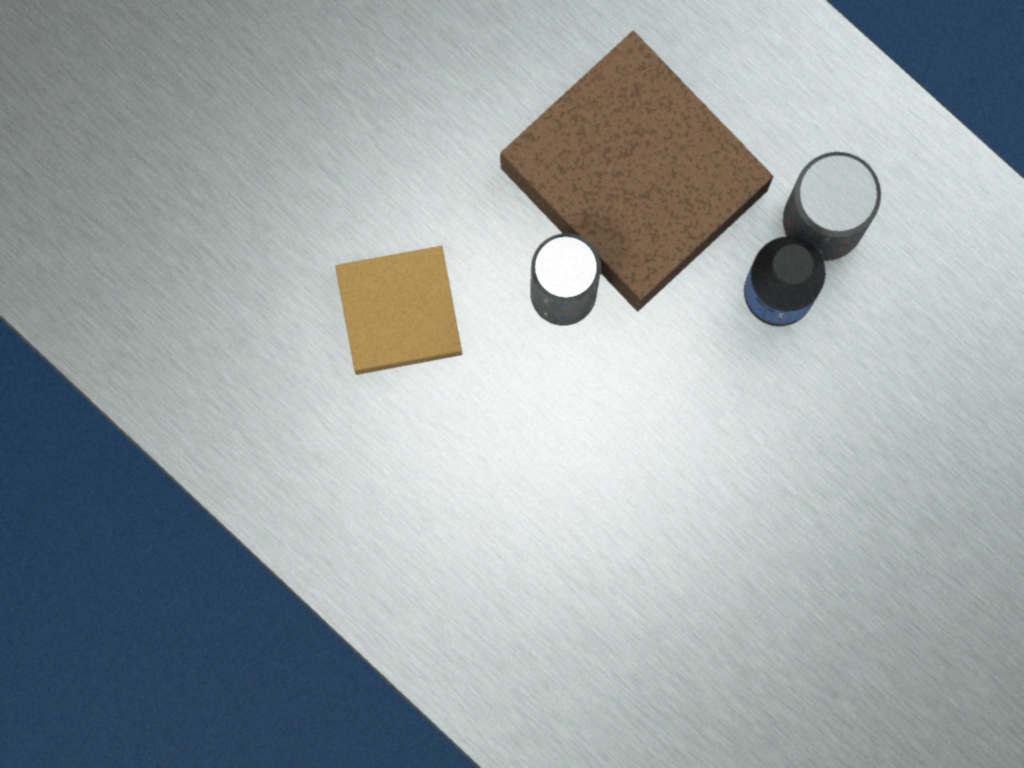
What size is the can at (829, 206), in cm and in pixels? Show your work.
Real span: about 7.7 cm
Endpoints: (808, 241), (860, 158)
Apparent span = sqrt((860 - 808)^2 + (241 - 158)^2) = 98 px
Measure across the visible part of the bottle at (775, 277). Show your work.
Real span: about 5.6 cm
Endpoints: (751, 265), (816, 297)
Apparent span = sqrt((816 - 751)^2 + (297 - 265)^2) = 72 px
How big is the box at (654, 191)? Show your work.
Real span: about 16.3 cm
Endpoints: (563, 95), (707, 246)
Apparent span = sqrt((707 - 563)^2 + (246 - 95)^2) = 209 px
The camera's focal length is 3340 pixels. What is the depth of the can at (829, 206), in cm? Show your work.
Distance = focal length * real span / apparent span = 3340 * 7.7 / 98 = 262.4 cm
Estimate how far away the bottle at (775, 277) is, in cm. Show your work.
Distance = focal length * real span / apparent span = 3340 * 5.6 / 72 = 259.8 cm
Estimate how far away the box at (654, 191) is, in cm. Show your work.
Distance = focal length * real span / apparent span = 3340 * 16.3 / 209 = 260.5 cm
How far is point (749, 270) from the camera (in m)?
2.61
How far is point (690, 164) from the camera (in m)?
2.59
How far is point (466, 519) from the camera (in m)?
2.63
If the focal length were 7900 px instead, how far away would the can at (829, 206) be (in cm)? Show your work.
Distance = focal length * real span / apparent span = 7900 * 7.7 / 98 = 620.7 cm
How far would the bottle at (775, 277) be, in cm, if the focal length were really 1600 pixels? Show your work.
Distance = focal length * real span / apparent span = 1600 * 5.6 / 72 = 124.4 cm
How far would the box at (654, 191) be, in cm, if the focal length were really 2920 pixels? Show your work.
Distance = focal length * real span / apparent span = 2920 * 16.3 / 209 = 227.7 cm
